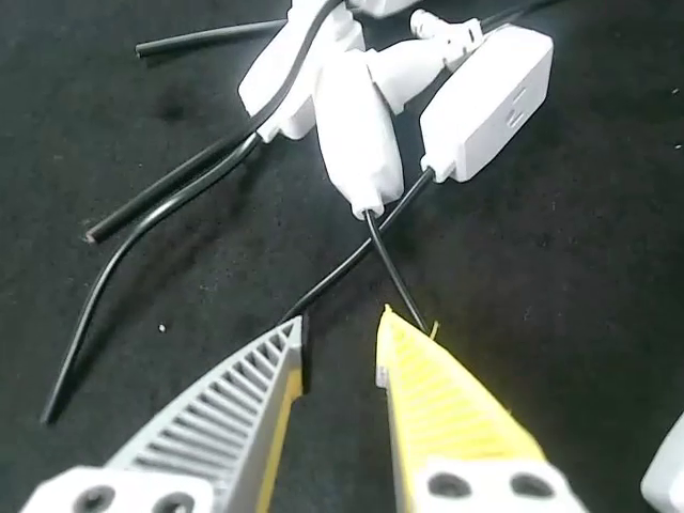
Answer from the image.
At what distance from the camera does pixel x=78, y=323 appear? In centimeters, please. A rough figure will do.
I'd say 18 cm.
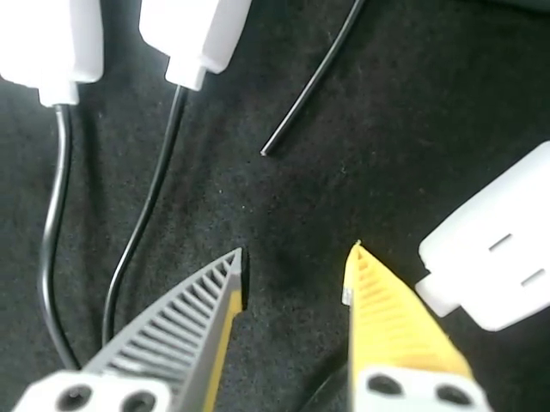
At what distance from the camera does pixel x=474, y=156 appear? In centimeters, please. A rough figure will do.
I'd say 12 cm.
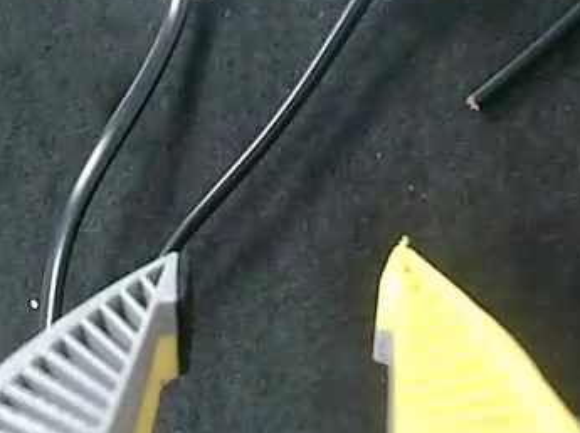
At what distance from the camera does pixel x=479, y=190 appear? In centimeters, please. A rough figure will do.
I'd say 16 cm.
